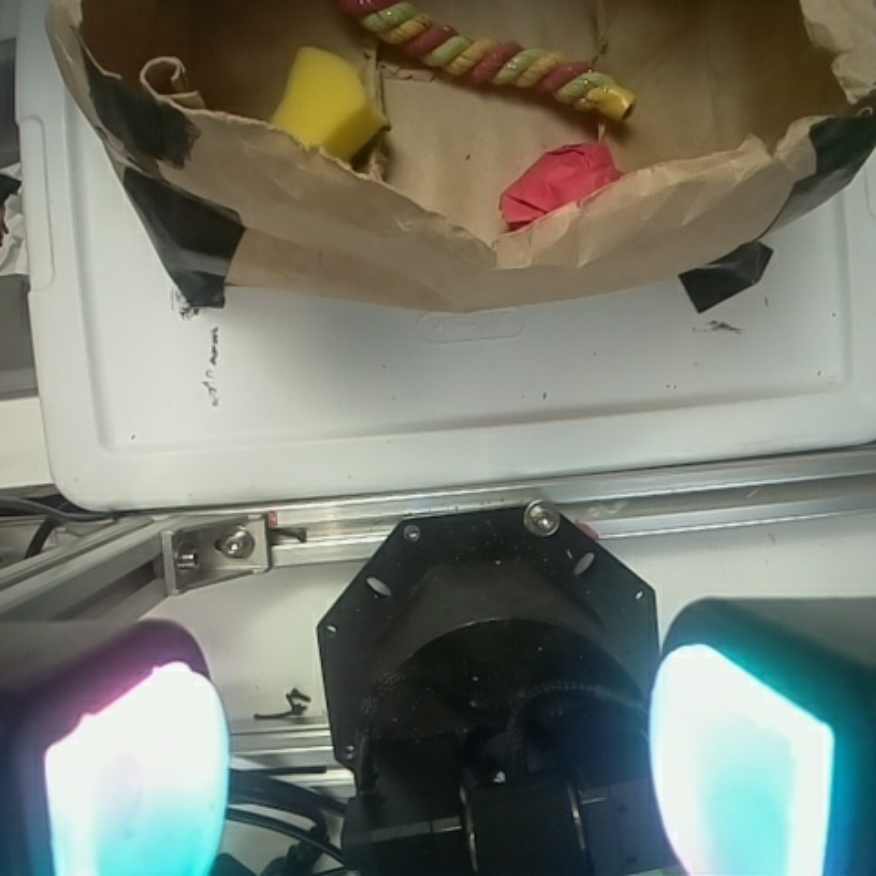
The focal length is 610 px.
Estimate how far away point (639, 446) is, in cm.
28.3
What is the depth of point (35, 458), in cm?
33.4
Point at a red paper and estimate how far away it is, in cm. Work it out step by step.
Pixel: (566, 174)
Endpoints: (500, 208), (611, 153)
Apparent span = sqrt((611 - 500)^2 + (208 - 153)^2) = 124 px
Real span: about 5.2 cm
Distance from the camera = focal length * real span / apparent span = 610 * 5.2 / 124 = 25.6 cm
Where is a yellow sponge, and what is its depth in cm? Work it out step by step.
Pixel: (327, 110)
Endpoints: (287, 87), (386, 126)
Apparent span = sqrt((386 - 287)^2 + (126 - 87)^2) = 106 px
Real span: about 4.5 cm
Distance from the camera = focal length * real span / apparent span = 610 * 4.5 / 106 = 25.9 cm
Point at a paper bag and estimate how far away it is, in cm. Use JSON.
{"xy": [758, 117], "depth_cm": 26.0}
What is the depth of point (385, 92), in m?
0.281
